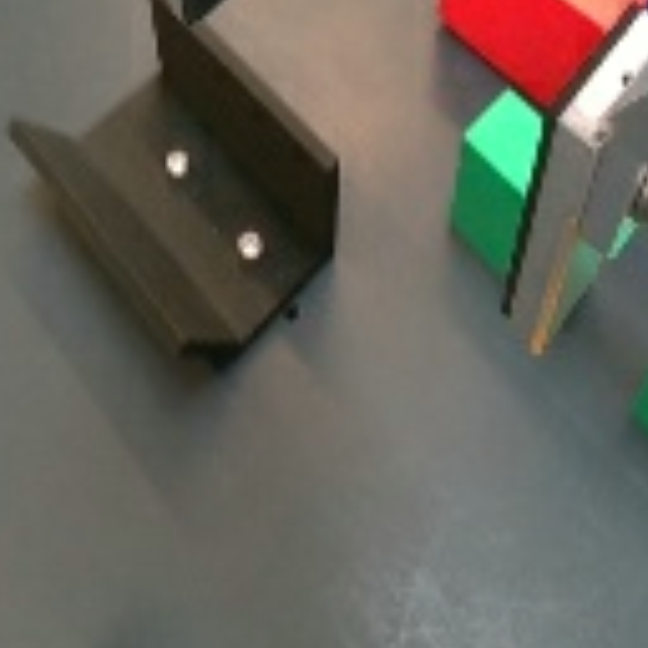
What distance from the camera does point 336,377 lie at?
0.335 m

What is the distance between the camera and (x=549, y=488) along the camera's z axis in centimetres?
31.6

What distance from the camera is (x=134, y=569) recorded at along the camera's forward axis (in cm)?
30.1

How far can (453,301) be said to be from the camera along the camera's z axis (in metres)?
0.351

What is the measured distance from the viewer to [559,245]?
12.7 centimetres

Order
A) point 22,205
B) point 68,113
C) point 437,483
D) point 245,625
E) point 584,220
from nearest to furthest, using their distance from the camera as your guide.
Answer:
1. point 584,220
2. point 245,625
3. point 437,483
4. point 22,205
5. point 68,113

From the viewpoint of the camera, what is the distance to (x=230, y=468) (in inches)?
12.52

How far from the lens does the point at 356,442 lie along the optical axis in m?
0.323

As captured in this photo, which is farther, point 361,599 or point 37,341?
point 37,341

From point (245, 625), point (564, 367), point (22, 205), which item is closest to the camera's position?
point (245, 625)

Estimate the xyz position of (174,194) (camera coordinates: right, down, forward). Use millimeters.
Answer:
(-70, -45, 368)

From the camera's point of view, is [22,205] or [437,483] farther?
[22,205]

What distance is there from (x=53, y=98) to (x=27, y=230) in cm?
6.4

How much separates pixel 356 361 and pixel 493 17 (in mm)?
154

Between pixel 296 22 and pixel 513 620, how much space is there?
256mm

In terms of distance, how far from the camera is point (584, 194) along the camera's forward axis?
119 mm

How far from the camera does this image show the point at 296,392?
1.090 feet

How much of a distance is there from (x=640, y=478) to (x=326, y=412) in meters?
0.128

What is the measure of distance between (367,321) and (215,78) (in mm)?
107

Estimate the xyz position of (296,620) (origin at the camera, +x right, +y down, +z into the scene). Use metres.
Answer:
(-0.010, 0.082, 0.294)

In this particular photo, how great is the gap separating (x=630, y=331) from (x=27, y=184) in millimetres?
283

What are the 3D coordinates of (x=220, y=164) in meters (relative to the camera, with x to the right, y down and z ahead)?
(-0.049, -0.057, 0.376)

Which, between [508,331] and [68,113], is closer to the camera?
[508,331]
